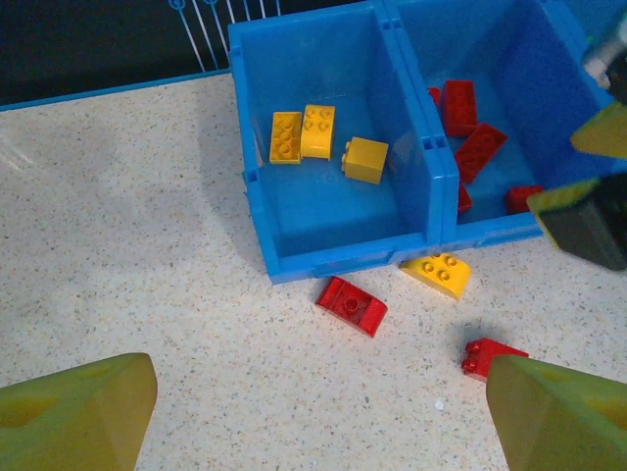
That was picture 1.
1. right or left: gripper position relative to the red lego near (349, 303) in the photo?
left
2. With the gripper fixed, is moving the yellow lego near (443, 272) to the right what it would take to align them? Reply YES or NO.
NO
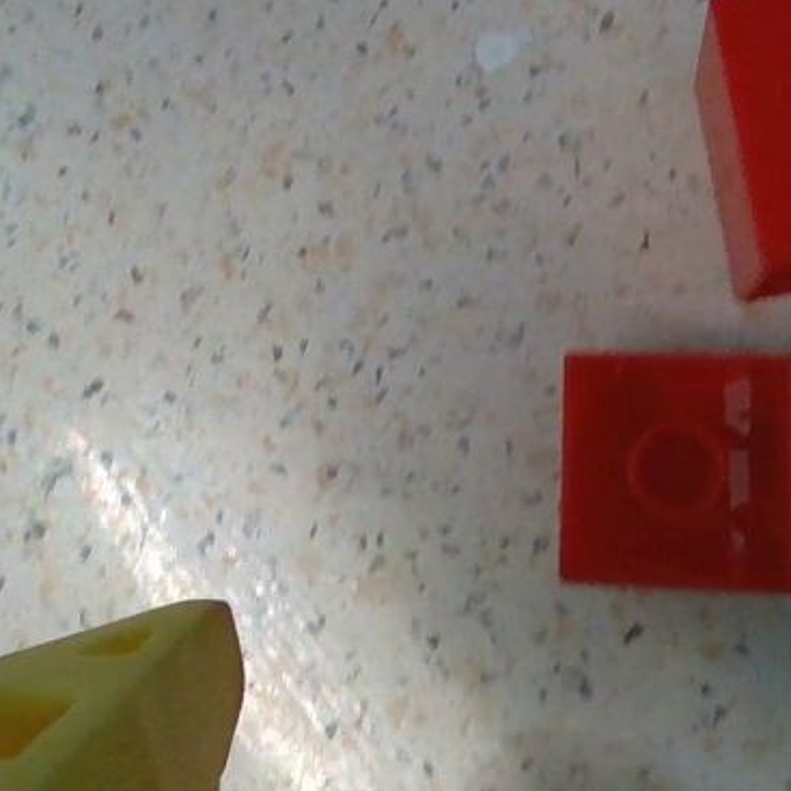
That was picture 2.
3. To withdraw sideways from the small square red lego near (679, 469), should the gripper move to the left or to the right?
left
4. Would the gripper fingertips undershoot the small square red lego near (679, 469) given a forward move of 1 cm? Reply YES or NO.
YES
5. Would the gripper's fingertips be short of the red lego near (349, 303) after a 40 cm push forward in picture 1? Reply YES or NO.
NO
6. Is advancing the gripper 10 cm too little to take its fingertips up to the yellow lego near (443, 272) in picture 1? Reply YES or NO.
YES
